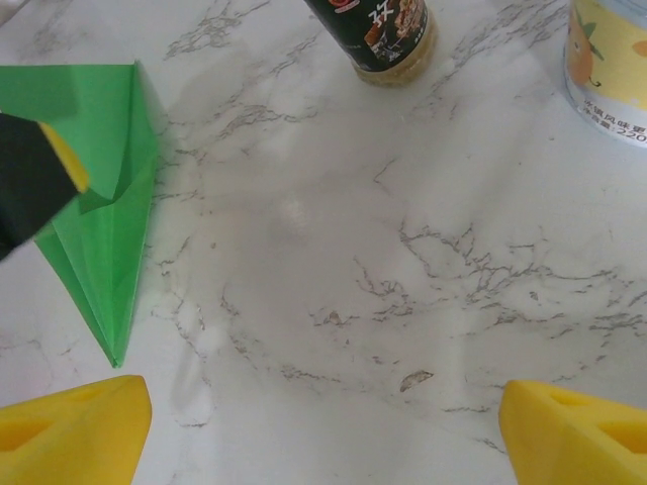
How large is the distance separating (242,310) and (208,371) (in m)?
0.037

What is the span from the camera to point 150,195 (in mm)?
248

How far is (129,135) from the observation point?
0.893ft

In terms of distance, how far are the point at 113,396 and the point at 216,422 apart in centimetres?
13.2

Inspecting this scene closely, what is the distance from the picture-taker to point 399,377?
15.9 cm

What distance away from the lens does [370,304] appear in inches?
6.69

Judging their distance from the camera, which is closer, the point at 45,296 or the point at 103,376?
the point at 103,376

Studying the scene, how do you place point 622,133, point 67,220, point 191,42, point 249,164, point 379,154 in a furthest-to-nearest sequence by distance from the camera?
1. point 191,42
2. point 67,220
3. point 249,164
4. point 379,154
5. point 622,133

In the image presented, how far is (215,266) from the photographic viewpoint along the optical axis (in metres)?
0.217

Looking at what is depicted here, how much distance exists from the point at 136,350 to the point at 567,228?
229 millimetres

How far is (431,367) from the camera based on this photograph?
15.4 centimetres

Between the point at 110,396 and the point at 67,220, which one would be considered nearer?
the point at 110,396

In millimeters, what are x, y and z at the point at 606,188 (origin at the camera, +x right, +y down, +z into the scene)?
(98, -20, 136)

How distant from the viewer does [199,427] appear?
0.203 metres

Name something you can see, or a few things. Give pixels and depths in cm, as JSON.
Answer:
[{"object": "bottle", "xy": [379, 35], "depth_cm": 14.9}, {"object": "labelled can", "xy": [612, 61], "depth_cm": 10.5}, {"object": "plane", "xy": [101, 232], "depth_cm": 24.5}]

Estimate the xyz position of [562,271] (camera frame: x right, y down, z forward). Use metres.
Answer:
(0.084, 0.009, 0.138)

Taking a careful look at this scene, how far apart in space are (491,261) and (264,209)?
0.113 meters

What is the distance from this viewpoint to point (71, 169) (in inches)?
7.35
